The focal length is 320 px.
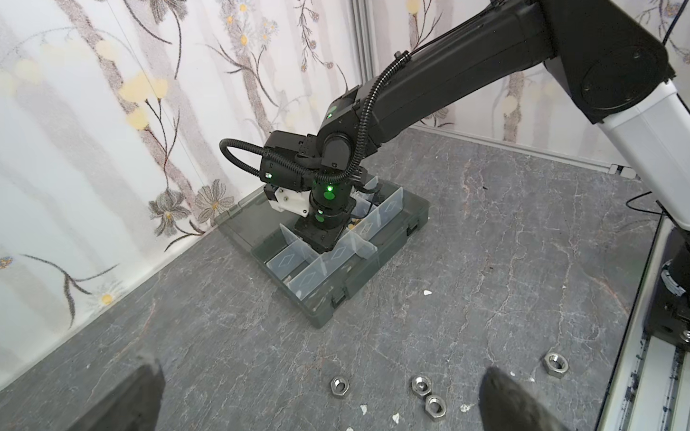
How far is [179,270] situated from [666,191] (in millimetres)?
751

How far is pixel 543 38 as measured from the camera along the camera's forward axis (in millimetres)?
260

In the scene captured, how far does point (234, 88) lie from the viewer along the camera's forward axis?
28.09 inches

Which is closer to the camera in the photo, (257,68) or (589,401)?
(589,401)

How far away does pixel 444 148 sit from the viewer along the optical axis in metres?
0.81

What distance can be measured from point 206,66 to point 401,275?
0.57m

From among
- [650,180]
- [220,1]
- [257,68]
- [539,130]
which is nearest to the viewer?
[650,180]

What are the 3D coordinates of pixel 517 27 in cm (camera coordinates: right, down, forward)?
(13.8, -14.3, 26.1)

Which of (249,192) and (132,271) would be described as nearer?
(132,271)

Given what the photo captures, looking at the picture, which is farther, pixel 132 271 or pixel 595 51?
pixel 132 271

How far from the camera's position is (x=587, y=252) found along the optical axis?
54.2 centimetres

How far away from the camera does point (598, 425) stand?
1.279 feet

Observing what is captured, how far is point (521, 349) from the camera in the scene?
0.45m

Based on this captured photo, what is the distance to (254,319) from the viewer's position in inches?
21.49

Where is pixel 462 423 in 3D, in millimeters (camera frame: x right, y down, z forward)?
(138, 231, 405)

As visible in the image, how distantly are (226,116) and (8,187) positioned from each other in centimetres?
41.0

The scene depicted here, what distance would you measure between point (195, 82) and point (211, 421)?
590 mm

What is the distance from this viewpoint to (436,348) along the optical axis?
47.0 cm

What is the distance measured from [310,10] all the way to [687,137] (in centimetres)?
77.9

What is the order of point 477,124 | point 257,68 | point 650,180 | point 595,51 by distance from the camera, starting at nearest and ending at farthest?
point 595,51, point 650,180, point 257,68, point 477,124

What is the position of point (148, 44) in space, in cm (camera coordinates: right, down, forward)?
(-37.5, -30.5, 55.7)

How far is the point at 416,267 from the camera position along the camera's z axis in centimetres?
57.0

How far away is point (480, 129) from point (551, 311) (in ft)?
1.77
